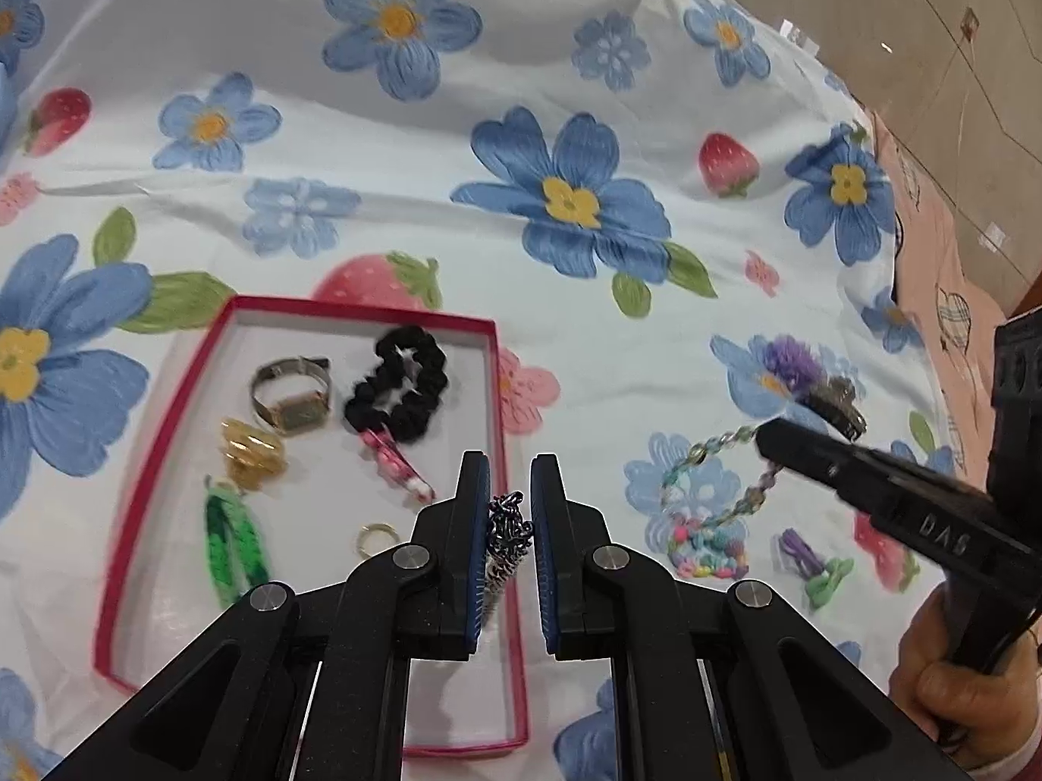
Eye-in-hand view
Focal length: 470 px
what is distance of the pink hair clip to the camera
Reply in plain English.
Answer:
I'd say 10.5 inches.
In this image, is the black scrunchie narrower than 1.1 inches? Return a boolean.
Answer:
False
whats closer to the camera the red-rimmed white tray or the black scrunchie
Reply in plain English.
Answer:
I'd say the red-rimmed white tray.
